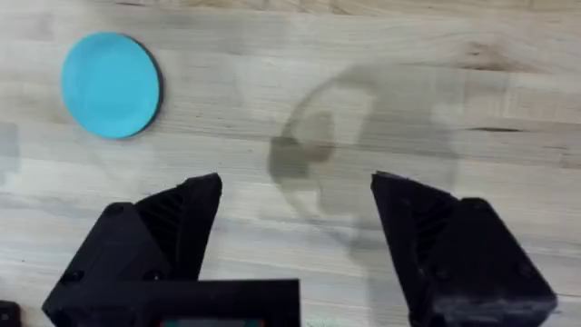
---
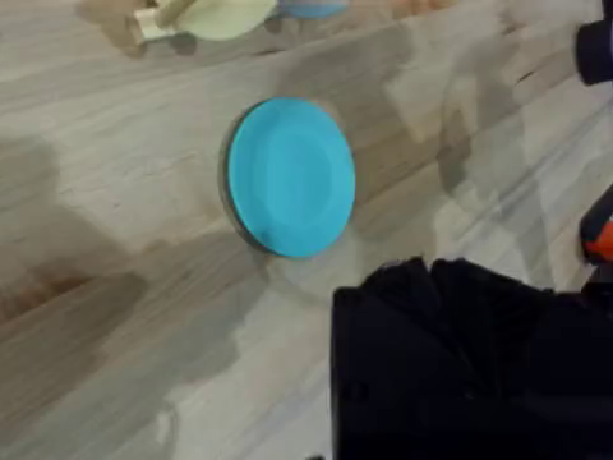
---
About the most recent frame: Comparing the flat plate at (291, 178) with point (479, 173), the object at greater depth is point (479, 173).
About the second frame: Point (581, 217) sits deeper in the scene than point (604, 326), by 22.1 inches.
